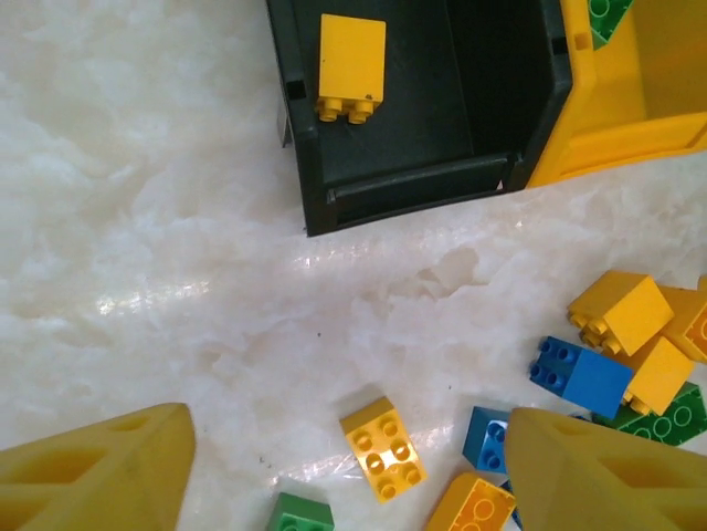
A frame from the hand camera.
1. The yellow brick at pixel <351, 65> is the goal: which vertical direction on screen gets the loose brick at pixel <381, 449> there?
Up
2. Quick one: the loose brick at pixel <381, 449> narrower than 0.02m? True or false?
False
